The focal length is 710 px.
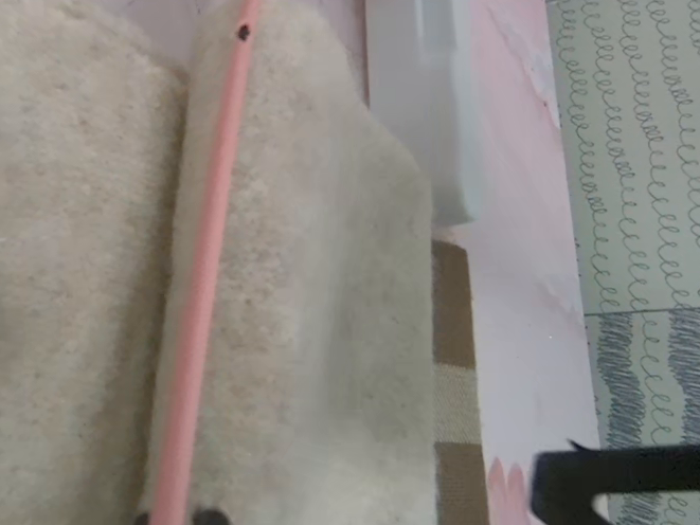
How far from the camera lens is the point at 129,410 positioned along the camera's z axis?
0.491 feet

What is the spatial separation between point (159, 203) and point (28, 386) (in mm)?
52

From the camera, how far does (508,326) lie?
1.632 ft

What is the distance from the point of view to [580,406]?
62.9 cm

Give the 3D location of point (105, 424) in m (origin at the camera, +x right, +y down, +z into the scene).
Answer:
(-0.051, 0.031, 0.144)

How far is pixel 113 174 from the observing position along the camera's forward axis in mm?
151

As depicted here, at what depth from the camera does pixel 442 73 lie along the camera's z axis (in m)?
0.33

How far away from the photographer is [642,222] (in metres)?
0.75

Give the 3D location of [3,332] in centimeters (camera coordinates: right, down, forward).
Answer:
(-6.4, 1.3, 12.4)

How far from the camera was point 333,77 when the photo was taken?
193 mm

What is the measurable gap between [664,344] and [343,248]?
1.927 feet

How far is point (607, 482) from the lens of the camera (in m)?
0.23

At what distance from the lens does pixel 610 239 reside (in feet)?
2.49

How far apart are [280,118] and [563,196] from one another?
55.5cm

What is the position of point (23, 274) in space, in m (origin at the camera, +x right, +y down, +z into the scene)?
(-0.063, 0.003, 0.128)

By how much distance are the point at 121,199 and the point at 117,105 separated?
0.02m

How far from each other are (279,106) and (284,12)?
0.02m
